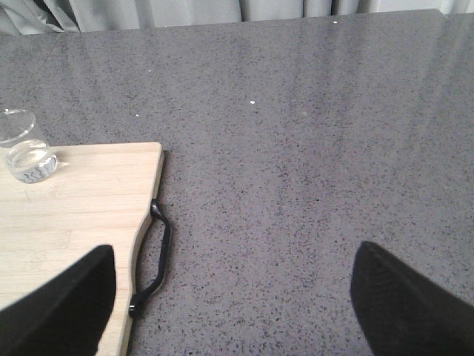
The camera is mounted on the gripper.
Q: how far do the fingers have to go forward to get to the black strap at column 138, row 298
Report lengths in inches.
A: 5 in.
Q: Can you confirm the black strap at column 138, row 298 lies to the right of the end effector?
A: No.
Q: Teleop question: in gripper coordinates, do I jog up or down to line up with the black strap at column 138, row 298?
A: Down.
